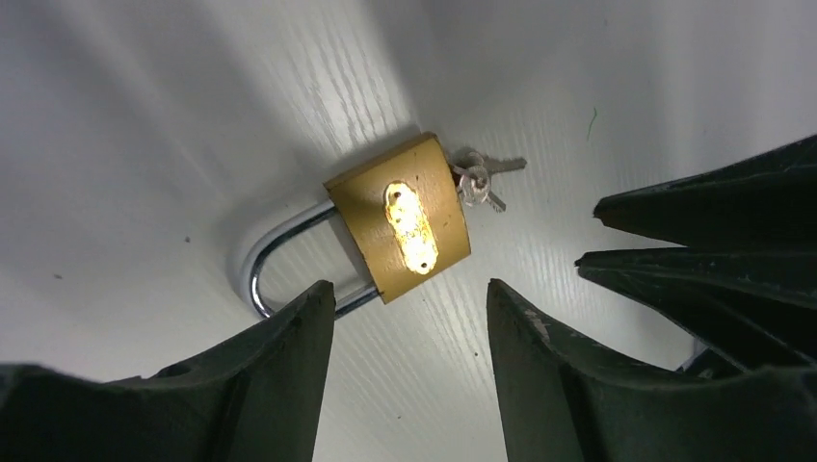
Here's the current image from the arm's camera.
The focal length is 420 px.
Estimate the camera's range to the padlock. Give it in inches. No need to be exact. -> 7 inches
